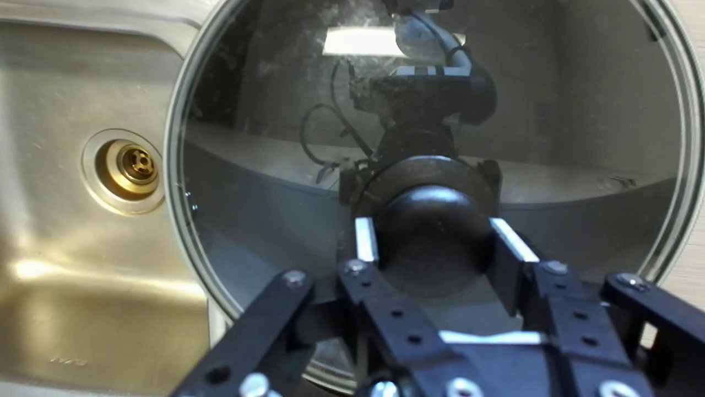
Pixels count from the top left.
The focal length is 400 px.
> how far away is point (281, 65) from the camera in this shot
Estimated at 213 mm.
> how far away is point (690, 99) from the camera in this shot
Estimated at 169 mm.
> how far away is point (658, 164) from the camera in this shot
Estimated at 186 mm.
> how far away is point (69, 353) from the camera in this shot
Estimated at 502 mm.
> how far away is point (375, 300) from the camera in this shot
Estimated at 103 mm.
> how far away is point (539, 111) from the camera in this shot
Estimated at 206 mm.
